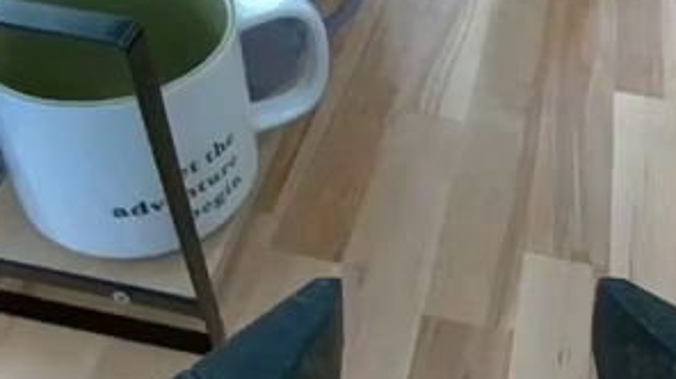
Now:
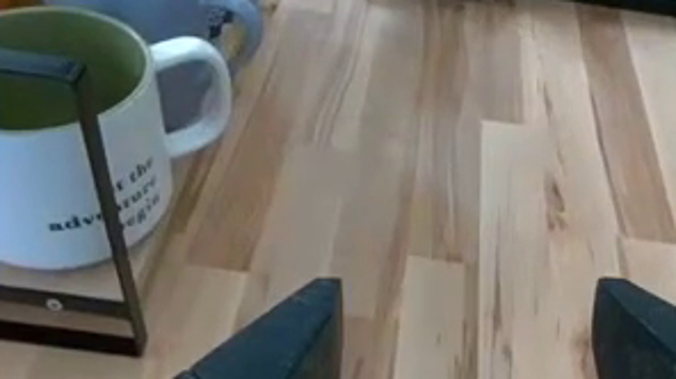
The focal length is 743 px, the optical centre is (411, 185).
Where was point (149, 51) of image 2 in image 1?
[233, 5]
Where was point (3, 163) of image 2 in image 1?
[59, 138]
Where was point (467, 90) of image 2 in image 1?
[598, 55]
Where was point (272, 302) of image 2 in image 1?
[367, 301]
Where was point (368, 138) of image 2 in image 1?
[483, 109]
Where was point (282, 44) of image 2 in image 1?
out of view
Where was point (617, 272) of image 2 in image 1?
out of view
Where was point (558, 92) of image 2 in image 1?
out of view
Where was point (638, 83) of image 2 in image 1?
out of view
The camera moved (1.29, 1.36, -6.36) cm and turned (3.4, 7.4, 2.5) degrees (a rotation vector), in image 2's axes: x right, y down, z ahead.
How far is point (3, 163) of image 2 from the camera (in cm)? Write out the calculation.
Same point in image 1: (59, 138)
Lens distortion: small
With the camera's turn undone = (59, 138) rotated by (-3.4, -7.4, -2.5) degrees = (-67, 199)
Disparity in x = -67 - 3 = -70 px
Pixels from centre = -67 - 411 = -478 px
Depth = (focal length * move right - pixels from centre * move ahead) / disparity = (743 * 1.29 - (-478) * (-6.36)) / (-70) = (958.47 - 3040.08) / (-70) = -2081.61 / (-70) = 29.7 cm
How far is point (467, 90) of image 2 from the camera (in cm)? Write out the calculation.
Same point in image 1: (598, 55)
Lens distortion: small
With the camera's turn undone = (598, 55) rotated by (-3.4, -7.4, -2.5) degrees = (493, 97)
Disparity in x = 493 - 467 = 26 px
Pixels from centre = 493 - 411 = 82 px
Depth = (focal length * move right - pixels from centre * move ahead) / disparity = (743 * 1.29 - 82 * (-6.36)) / 26 = (958.47 - (-521.52)) / 26 = 1479.99 / 26 = 56.9 cm
